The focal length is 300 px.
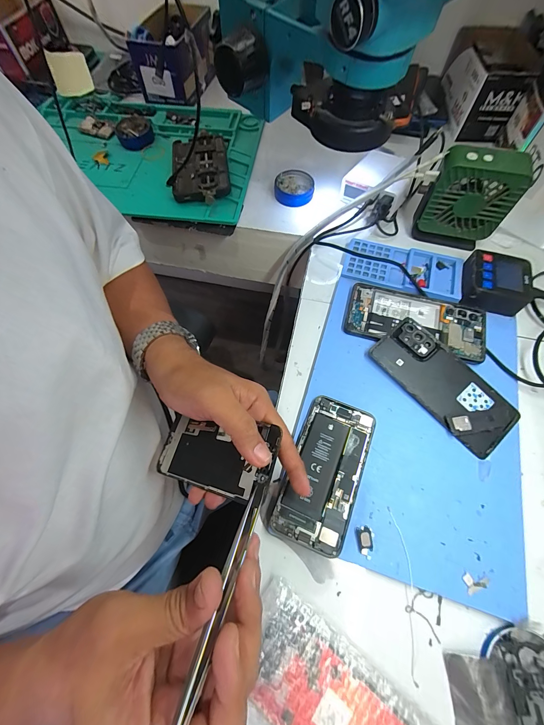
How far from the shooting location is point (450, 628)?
24.5 cm

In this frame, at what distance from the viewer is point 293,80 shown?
342 millimetres

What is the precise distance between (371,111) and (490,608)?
0.473 metres

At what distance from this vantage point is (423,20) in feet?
0.770

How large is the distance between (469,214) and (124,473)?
20.05 inches

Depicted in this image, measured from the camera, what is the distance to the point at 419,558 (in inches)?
10.22

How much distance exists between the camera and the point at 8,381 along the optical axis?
0.175m

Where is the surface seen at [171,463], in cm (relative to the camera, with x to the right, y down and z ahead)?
(-9.6, 9.7, 28.4)

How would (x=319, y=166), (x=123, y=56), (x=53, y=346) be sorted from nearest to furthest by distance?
(x=53, y=346)
(x=319, y=166)
(x=123, y=56)

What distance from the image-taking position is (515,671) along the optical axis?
0.752 feet

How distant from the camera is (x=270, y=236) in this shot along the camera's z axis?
0.440 m

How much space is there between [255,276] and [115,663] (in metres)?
0.490

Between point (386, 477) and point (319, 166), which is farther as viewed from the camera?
point (319, 166)

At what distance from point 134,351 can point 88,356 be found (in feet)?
0.210

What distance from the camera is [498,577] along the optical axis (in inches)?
9.99

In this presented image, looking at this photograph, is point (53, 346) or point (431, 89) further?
point (431, 89)

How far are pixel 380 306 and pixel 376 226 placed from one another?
5.75 inches

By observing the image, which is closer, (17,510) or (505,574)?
(17,510)

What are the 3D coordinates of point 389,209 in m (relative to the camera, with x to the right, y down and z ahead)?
(0.165, -0.216, 0.417)

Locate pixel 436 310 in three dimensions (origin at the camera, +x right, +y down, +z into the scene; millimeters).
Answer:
(198, -63, 358)

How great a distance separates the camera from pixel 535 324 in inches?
14.37

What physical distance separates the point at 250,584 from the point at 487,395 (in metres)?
0.296

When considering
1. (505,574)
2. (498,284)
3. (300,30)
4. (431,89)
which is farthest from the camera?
(431,89)
